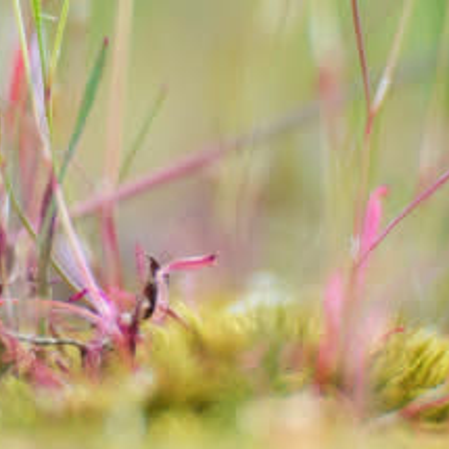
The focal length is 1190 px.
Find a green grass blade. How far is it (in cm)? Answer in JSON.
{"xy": [84, 111], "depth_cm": 14.5}
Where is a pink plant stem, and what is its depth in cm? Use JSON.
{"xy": [199, 159], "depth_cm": 18.5}
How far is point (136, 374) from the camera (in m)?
0.138
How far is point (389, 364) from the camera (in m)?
0.147
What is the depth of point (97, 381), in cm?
13.8
